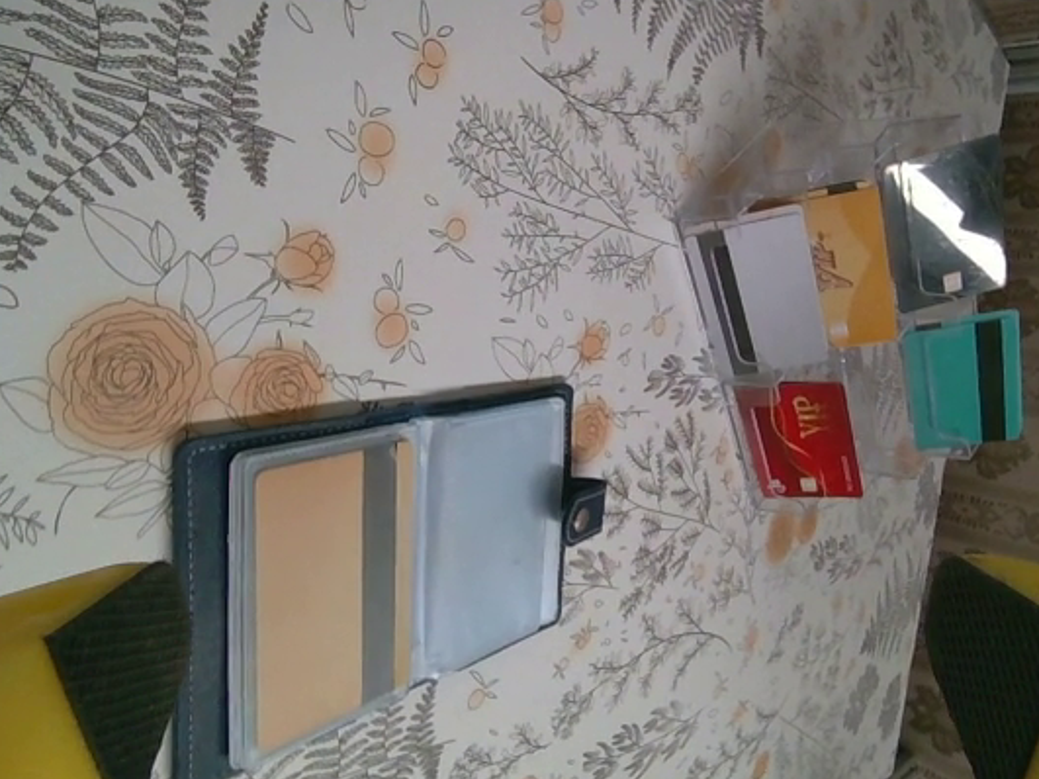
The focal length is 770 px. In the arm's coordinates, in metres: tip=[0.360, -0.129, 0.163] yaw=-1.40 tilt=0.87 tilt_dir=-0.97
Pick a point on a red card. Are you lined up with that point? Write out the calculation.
Red card: pixel (801, 441)
Spot straight below the gripper: (128, 408)
Offset right in the picture ≈ 0.327 m
Offset up in the picture ≈ -0.076 m
Picture right, in the arm's axes = (cos(yaw), sin(yaw)) = (cos(-1.40), sin(-1.40)) = (0.170, -0.985)
Picture up, in the arm's axes = (-sin(yaw), cos(yaw)) = (0.985, 0.170)
Move = offset right · picture right + offset up · picture up = 0.327 · (0.170, -0.985) + (-0.076) · (0.985, 0.170) = (-0.019, -0.335) m
Goal = tip + move = (0.360, -0.129) + (-0.019, -0.335) = (0.341, -0.464) m
Distance to move = √((-0.019)² + (-0.335)²) = 0.336 m
Lined up (within 0.02 m)? 0.336 ≥ 0.02, so no
